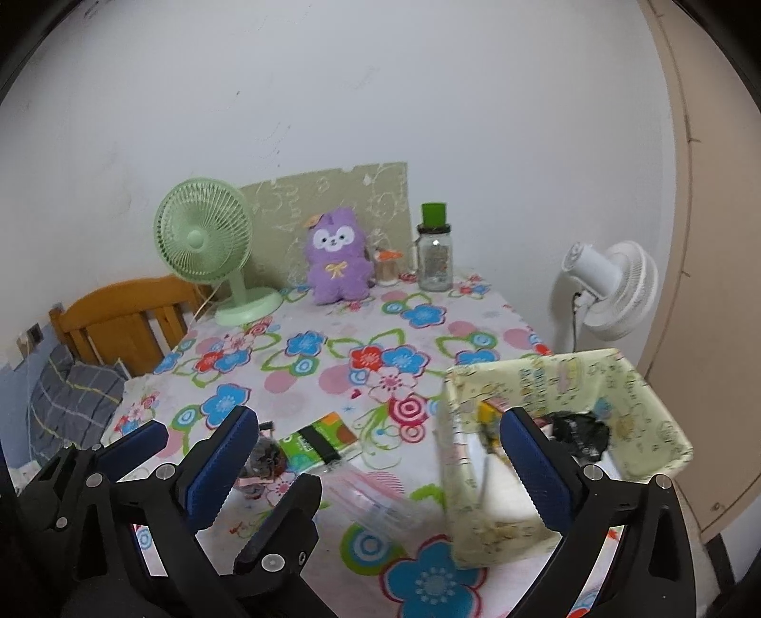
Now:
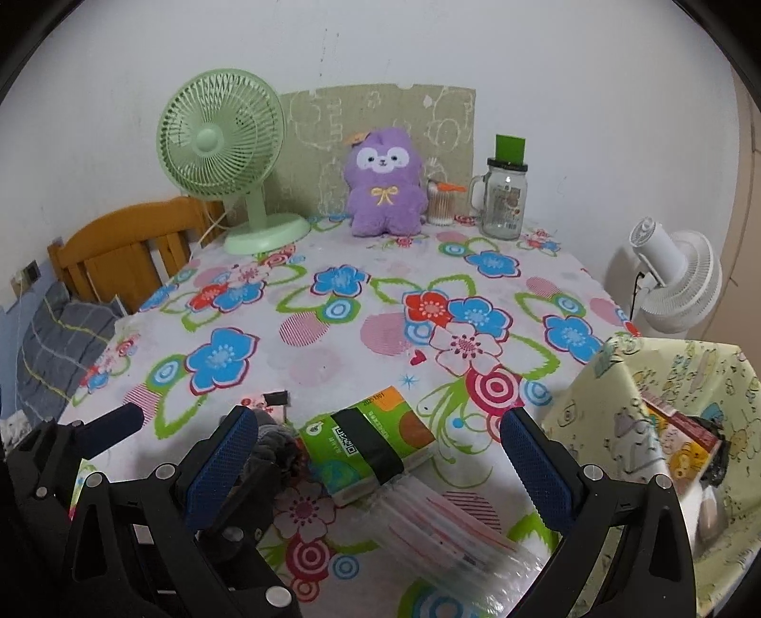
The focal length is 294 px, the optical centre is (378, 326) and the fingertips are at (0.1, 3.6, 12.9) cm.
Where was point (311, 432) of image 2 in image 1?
[285, 440]
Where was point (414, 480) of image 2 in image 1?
[348, 464]
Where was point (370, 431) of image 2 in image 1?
[319, 437]
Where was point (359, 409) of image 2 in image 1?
[313, 425]
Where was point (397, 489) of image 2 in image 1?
[335, 468]
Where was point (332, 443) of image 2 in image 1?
[297, 445]
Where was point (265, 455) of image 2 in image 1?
[259, 451]
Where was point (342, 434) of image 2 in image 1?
[304, 439]
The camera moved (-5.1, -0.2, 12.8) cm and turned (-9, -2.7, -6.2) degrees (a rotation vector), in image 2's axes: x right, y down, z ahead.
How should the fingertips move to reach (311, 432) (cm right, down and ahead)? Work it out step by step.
In image 1: (285, 440)
Lens distortion: too large to triangulate
Depth by eye ~ 16.8 cm
Right of the camera ~ -4.1 cm
Down from the camera ~ 6.5 cm
Offset = (right, down, depth) - fingertips = (-4.1, 6.5, 16.8) - (0.1, 3.6, 12.9) = (-4.2, 2.9, 3.9) cm
Is that point where the fingertips would close? no
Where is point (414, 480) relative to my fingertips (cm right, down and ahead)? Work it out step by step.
In image 1: (348, 464)
Lens distortion: significant, but it mostly cancels in the depth
With the camera's turn undone = (348, 464) rotated by (9, 2.7, 6.2) degrees = (352, 408)
Shift in y = 408 - 480 = -72 px
Pixels from centre = 408 - 326 = 82 px
Depth = (focal length * move down - pixels from centre * move ahead) / shift = (294 * (-0.2) - 82 * 12.8) / (-72) = (-58.8 - 1049.6) / (-72) = -1108.4 / (-72) = 15.4 cm
Right of the camera ~ 2.2 cm
Down from the camera ~ 9.1 cm
Offset = (right, down, depth) - fingertips = (2.2, 9.1, 15.4) - (0.1, 3.6, 12.9) = (2.1, 5.5, 2.5) cm
Is that point where the fingertips would close? no
